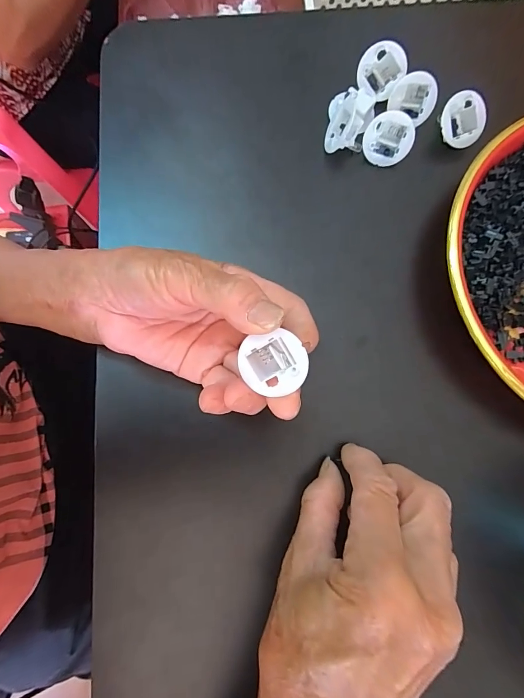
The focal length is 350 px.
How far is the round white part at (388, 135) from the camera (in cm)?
23.9
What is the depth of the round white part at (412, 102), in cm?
24.3
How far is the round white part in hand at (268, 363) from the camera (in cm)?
16.6
